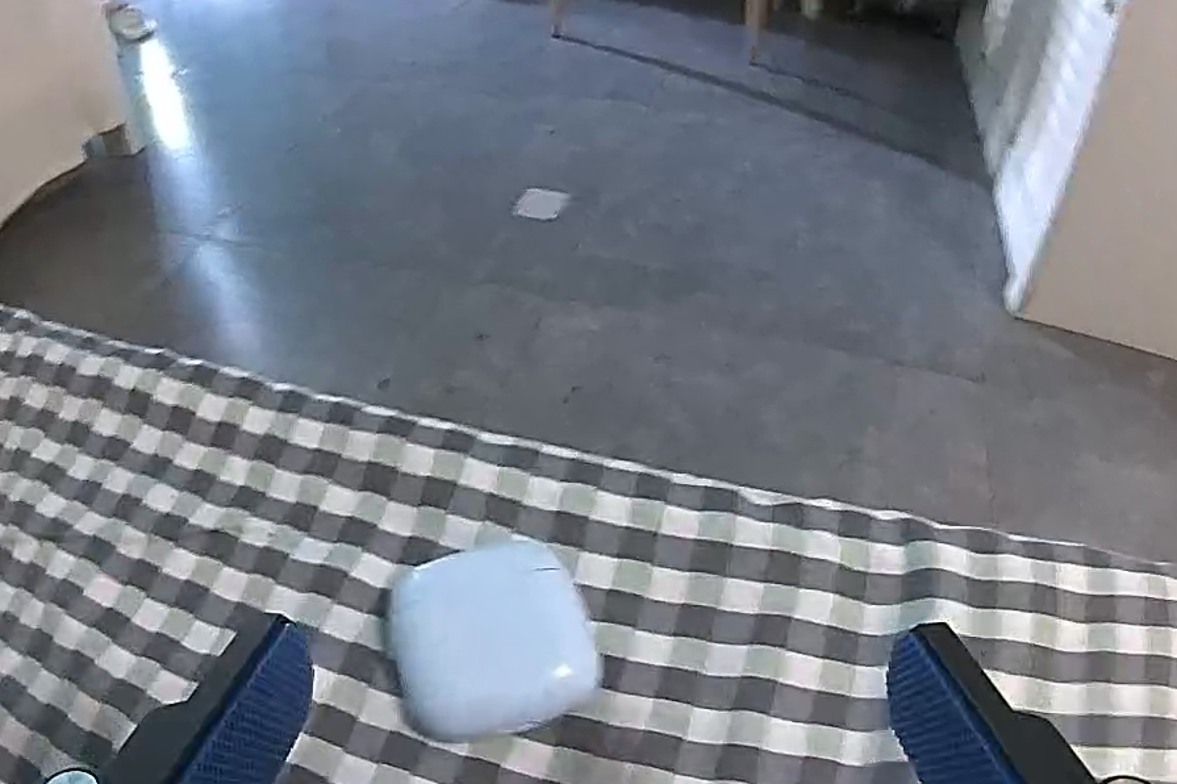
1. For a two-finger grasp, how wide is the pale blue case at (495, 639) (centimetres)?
Maybe 4.9 cm.
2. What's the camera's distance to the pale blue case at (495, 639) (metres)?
The depth is 0.185 m.
